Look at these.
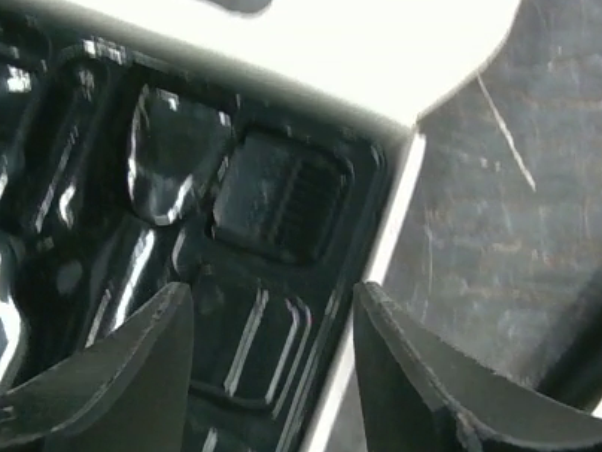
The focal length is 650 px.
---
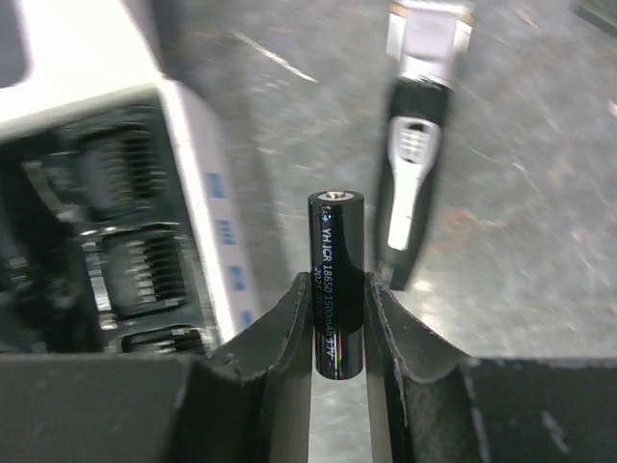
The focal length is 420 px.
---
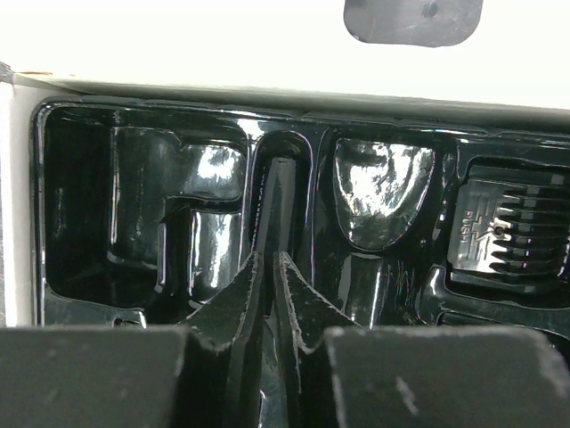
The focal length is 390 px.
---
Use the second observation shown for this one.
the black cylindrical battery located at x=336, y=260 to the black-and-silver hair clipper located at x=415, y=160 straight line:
13 centimetres.
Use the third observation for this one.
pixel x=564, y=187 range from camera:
14 centimetres.
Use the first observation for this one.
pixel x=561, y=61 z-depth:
33 centimetres.
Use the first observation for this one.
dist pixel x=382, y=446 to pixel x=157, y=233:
17 centimetres.
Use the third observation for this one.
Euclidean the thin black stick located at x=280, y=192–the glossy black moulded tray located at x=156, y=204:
8 centimetres.
